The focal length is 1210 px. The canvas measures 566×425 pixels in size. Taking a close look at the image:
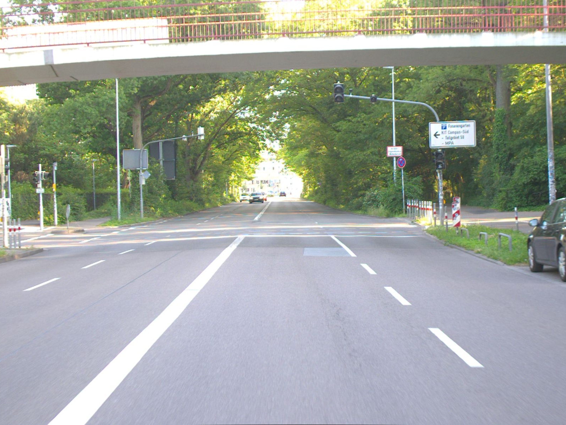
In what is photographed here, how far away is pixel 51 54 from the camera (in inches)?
1333

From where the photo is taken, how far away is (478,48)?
34.3m

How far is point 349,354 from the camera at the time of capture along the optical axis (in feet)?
37.1

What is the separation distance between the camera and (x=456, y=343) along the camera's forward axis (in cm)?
1244

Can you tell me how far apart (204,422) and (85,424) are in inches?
30.6

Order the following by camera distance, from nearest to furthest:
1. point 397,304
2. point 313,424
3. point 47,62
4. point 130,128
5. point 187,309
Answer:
point 313,424 < point 187,309 < point 397,304 < point 47,62 < point 130,128

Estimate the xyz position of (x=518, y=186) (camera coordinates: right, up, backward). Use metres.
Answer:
(13.12, 1.44, -67.38)

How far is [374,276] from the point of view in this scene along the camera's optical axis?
21.8 metres

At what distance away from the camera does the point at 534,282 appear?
21189mm

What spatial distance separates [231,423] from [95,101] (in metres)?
67.4

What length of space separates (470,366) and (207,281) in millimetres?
10028

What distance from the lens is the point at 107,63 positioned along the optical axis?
113ft

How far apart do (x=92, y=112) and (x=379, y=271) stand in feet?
173

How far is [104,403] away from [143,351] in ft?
8.99

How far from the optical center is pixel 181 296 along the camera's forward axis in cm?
1753

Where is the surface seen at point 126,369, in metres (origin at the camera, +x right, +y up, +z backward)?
(-1.34, -1.33, -10.38)

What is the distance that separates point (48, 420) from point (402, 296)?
1028 centimetres

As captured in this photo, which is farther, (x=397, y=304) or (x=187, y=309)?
(x=397, y=304)

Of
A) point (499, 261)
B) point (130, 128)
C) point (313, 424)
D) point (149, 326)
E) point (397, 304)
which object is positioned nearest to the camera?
point (313, 424)

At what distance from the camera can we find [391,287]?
1958 centimetres

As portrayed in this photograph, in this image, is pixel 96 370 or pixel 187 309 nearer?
pixel 96 370

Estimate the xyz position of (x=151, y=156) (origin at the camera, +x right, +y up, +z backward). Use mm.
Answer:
(-8391, 3529, -77213)
